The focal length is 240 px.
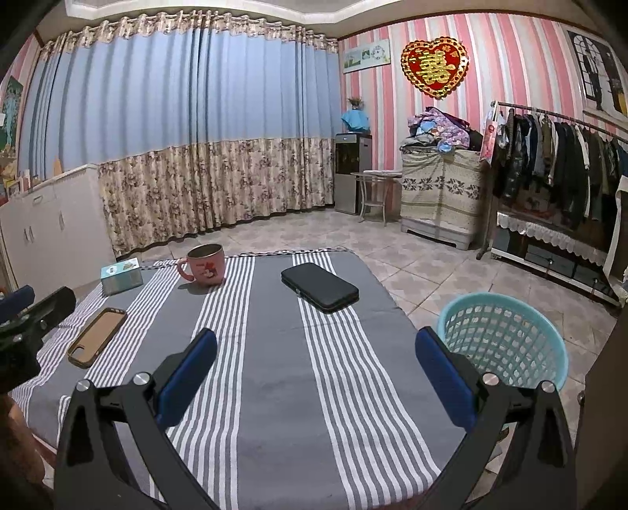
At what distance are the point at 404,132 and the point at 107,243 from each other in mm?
3201

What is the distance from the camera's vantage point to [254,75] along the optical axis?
2.08 meters

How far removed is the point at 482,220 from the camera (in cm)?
182.4

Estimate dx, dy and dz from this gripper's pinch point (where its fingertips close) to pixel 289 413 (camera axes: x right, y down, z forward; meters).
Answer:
(-0.028, 0.128, 0.086)

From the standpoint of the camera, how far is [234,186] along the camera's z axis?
2.47 metres

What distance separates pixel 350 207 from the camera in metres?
3.00

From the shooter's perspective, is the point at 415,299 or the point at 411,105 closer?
the point at 415,299

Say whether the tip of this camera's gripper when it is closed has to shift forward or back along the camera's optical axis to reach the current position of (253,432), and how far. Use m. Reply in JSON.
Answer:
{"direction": "forward", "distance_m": 0.061}

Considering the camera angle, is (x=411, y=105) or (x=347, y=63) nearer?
(x=411, y=105)

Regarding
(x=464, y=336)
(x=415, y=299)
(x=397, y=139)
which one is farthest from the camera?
(x=397, y=139)

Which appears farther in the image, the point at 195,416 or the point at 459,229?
the point at 459,229

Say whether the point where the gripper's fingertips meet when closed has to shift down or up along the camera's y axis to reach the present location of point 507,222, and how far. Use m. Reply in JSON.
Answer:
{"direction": "up", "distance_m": 0.326}

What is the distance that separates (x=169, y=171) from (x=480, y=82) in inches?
126.18

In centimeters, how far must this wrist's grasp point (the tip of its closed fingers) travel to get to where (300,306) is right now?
28.4

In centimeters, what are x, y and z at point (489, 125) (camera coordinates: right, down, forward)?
(136.3, -103.2, 130.6)

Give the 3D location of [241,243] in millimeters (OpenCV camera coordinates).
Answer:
(-665, -127, 2124)

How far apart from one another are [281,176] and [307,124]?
75.6 centimetres

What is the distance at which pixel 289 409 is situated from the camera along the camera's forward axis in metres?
0.22

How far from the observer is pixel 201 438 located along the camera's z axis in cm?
17.3

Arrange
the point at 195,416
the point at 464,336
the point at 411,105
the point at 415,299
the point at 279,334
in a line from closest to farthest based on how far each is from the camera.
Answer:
the point at 195,416 → the point at 279,334 → the point at 464,336 → the point at 415,299 → the point at 411,105

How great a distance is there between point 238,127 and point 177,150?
2.315 feet

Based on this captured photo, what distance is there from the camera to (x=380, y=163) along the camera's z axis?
2.80 meters

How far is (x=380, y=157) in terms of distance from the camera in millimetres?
2760

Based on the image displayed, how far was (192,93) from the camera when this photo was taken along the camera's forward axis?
5.805 feet

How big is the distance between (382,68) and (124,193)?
3209 mm

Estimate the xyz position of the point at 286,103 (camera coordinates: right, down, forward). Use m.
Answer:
(-0.342, -1.835, 2.450)

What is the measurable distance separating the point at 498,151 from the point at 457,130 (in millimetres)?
455
